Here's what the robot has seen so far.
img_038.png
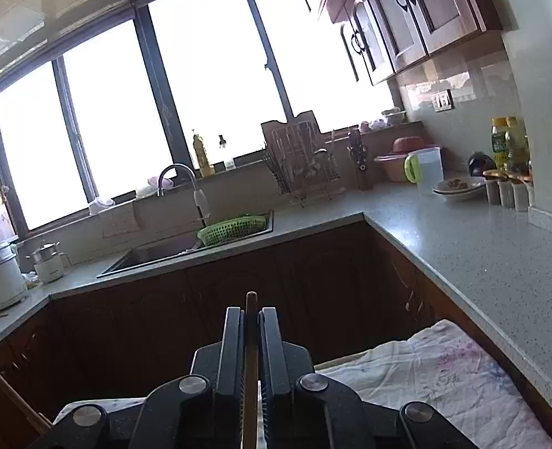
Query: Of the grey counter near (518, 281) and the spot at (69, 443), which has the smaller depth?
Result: The spot at (69, 443)
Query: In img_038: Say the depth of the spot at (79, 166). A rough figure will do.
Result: 1.9 m
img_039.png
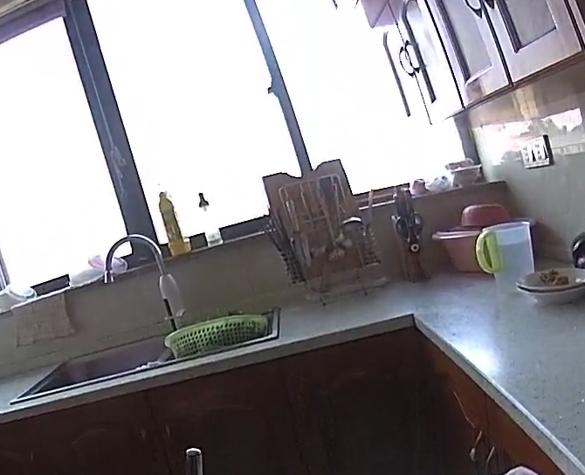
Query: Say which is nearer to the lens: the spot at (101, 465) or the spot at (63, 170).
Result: The spot at (101, 465)
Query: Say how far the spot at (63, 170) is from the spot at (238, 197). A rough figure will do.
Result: 0.7 m
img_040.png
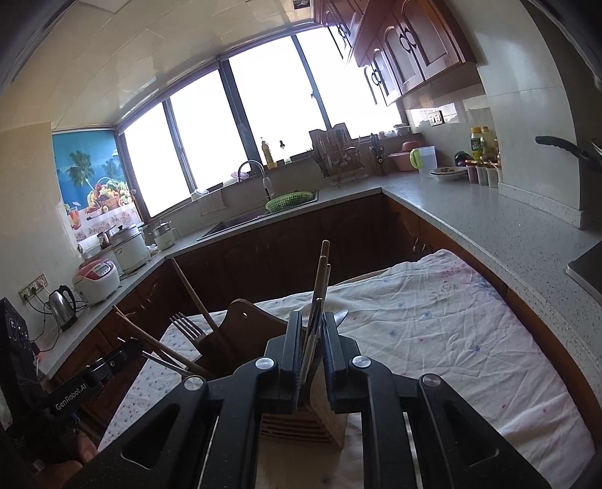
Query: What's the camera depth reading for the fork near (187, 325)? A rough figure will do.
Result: 0.2 m
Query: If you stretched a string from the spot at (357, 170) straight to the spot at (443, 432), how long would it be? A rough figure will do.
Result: 1.6 m
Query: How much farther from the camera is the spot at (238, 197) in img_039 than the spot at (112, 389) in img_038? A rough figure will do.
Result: 0.6 m
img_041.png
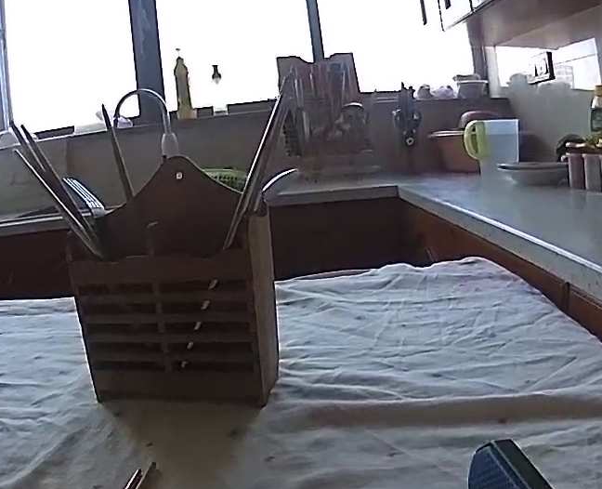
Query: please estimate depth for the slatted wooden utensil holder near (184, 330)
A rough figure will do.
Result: 0.4 m
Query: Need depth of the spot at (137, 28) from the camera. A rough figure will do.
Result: 2.1 m
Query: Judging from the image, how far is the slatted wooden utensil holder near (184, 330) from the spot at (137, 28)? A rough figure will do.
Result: 2.0 m
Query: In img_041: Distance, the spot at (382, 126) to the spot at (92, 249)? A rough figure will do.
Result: 1.5 m
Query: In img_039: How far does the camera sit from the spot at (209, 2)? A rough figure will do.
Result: 2.0 m
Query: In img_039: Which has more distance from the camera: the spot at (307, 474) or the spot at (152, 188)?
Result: The spot at (152, 188)
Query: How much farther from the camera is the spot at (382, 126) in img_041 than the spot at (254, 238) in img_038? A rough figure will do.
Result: 0.5 m
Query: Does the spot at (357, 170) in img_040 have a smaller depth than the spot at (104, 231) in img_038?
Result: Yes
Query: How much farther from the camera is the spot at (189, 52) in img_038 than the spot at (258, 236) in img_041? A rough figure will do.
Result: 1.4 m
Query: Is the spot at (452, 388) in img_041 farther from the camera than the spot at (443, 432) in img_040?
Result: Yes
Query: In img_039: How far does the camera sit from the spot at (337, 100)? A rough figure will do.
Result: 2.0 m
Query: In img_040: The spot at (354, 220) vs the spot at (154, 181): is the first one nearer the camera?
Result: Yes
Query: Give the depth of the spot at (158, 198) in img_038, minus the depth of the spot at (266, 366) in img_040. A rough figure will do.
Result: 1.7 m
